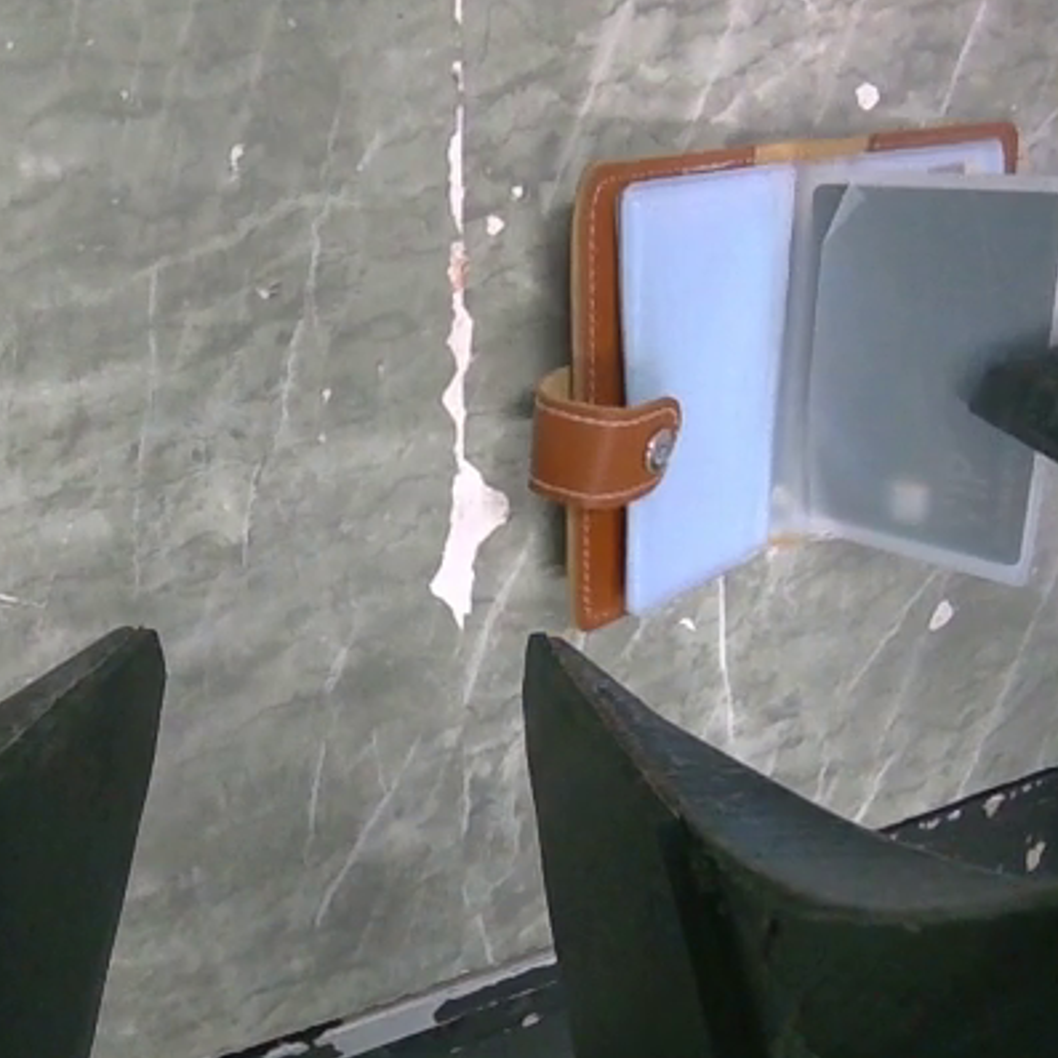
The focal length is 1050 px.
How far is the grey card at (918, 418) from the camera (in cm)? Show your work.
Actual span ≈ 8.5 cm
Opposite edges: (903, 554), (945, 180)
Apparent span = √((945 − 903)² + (554 − 180)²) = 376 px
Distance = focal length × actual span / apparent span = 1050 × 8.5 / 376 = 23.7 cm
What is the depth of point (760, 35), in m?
0.24
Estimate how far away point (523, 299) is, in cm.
23.4
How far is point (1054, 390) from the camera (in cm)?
20.5
